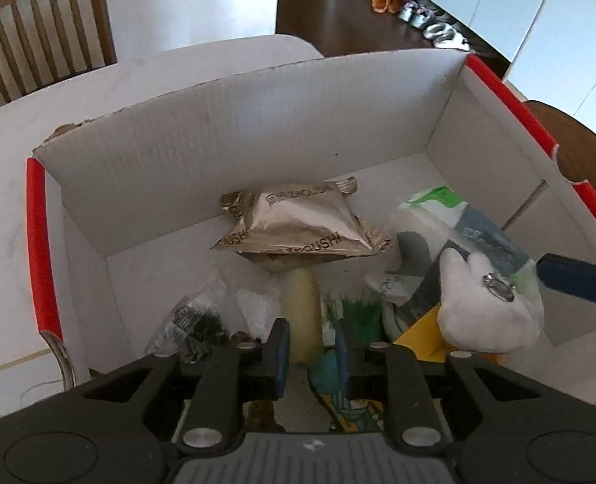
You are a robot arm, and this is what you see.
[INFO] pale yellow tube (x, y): [300, 310]
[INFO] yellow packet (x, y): [419, 335]
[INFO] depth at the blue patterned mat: no blue patterned mat in this image
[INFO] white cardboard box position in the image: [237, 150]
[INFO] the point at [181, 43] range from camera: 101.2 cm
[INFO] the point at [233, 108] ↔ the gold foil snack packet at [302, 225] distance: 7.5 cm
